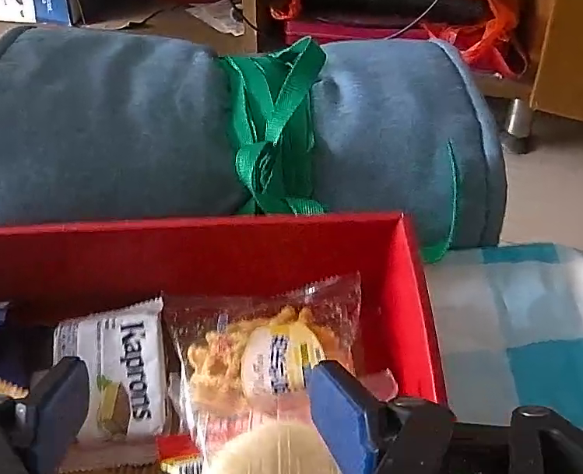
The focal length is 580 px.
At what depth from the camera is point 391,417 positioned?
0.10 meters

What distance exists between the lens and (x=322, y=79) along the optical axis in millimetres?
384

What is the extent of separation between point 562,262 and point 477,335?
83mm

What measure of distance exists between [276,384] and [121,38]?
296mm

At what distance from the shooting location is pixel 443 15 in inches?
28.94

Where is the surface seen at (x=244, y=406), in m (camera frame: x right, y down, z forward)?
(-0.019, 0.071, 0.236)

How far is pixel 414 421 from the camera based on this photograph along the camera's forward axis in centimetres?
9.1

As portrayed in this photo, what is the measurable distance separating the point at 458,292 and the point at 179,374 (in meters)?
0.16

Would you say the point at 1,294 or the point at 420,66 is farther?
the point at 420,66

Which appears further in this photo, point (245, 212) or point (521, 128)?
point (521, 128)

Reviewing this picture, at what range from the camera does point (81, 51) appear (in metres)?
0.36

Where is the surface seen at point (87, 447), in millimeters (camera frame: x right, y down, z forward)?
(-93, 99, 247)

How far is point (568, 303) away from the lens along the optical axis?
31.1 cm

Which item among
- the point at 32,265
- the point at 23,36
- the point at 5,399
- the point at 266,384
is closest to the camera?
the point at 5,399

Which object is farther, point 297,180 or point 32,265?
point 297,180

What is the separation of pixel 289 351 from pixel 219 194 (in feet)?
0.35

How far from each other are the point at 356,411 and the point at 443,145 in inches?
10.19

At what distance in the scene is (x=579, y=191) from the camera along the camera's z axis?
0.81m

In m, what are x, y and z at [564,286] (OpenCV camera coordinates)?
(0.165, 0.029, 0.319)

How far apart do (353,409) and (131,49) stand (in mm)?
351

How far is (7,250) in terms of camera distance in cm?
27.6

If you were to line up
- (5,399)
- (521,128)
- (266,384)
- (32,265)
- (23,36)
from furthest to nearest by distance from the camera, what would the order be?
(521,128), (23,36), (32,265), (266,384), (5,399)

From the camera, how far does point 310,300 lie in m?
0.29
